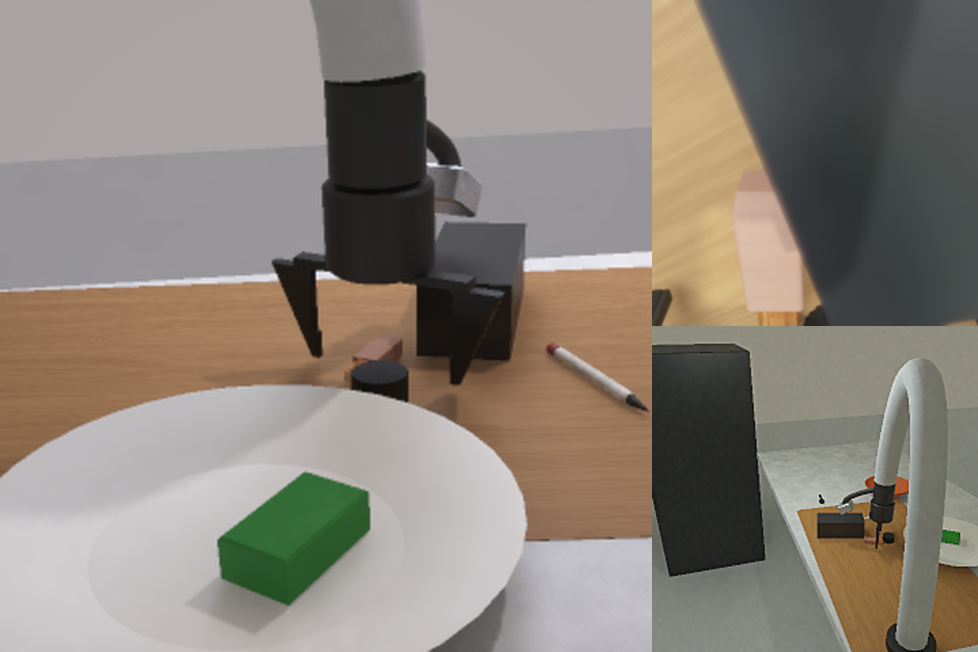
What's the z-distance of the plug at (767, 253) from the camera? Around 93 mm.
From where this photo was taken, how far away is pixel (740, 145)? Around 92 mm.
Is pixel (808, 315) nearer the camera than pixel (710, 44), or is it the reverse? Pixel (710, 44).
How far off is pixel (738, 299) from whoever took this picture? Around 120 mm.
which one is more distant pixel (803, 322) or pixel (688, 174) Pixel (803, 322).
